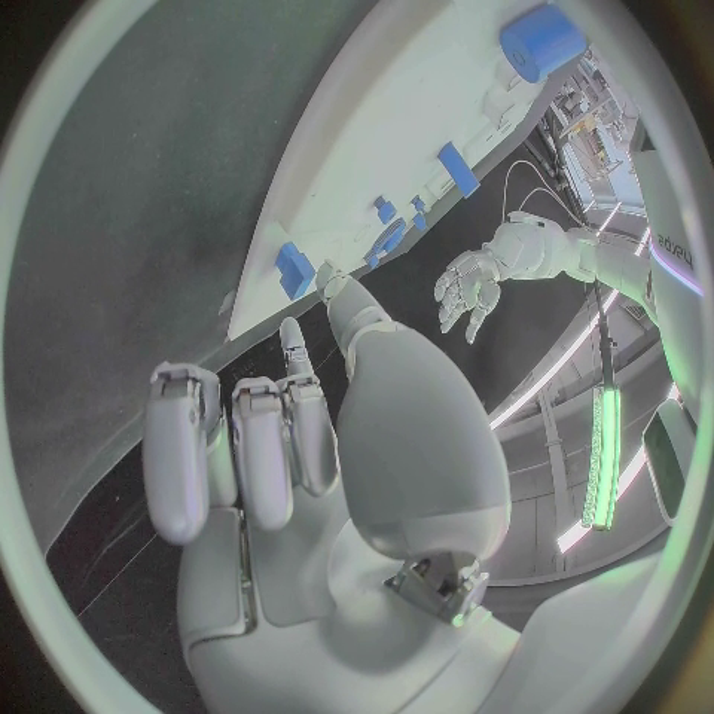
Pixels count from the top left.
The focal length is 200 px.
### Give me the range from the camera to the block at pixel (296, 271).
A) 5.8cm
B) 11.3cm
B

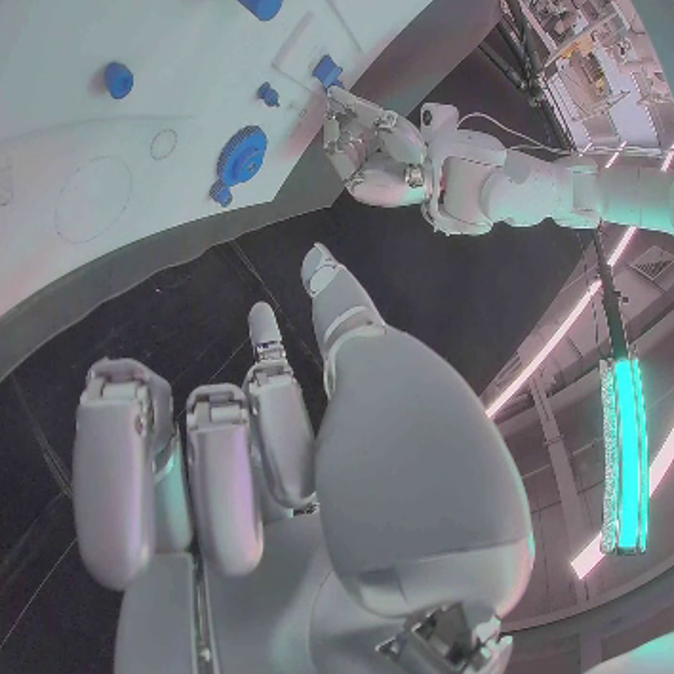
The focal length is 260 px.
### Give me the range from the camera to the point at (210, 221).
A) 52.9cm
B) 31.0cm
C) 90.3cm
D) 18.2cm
B

